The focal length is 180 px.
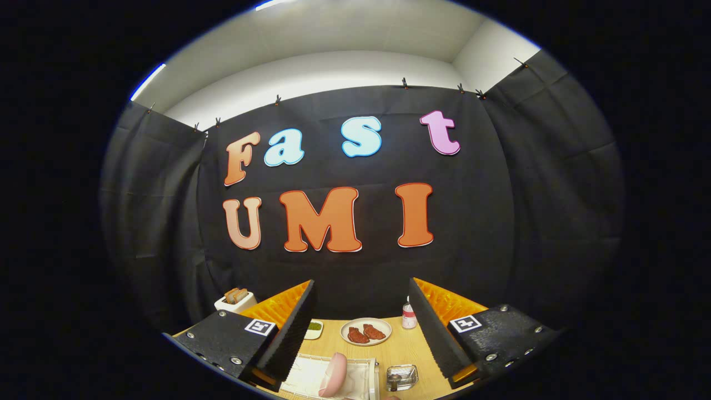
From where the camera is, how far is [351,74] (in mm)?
883

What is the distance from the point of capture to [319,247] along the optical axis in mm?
726

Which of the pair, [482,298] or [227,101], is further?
[227,101]

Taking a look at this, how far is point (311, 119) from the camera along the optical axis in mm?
767

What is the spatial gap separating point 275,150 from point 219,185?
427 millimetres

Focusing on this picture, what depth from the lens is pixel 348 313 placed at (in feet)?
2.307

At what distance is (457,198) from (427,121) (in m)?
0.432

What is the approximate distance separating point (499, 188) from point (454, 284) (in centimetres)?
56.1

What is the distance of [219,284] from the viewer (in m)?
0.738

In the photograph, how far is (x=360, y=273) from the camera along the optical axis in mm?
709

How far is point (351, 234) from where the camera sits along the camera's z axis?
0.715 metres

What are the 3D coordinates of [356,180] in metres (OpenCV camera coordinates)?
(-0.014, -0.124, 0.727)

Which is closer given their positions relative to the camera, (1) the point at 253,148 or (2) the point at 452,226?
(2) the point at 452,226

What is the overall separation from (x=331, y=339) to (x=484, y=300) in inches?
29.73

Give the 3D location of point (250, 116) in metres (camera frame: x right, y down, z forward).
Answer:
(-0.653, -0.623, 0.810)

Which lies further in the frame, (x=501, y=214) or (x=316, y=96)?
(x=316, y=96)

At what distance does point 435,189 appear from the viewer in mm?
705

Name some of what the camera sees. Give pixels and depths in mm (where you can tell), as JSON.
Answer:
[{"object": "wooden table", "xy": [400, 348]}, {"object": "small bottle", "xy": [408, 316], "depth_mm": 521}, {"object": "pink plate", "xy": [335, 374]}, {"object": "small clear basket", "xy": [402, 375]}, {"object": "white dish rack", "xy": [364, 378]}]
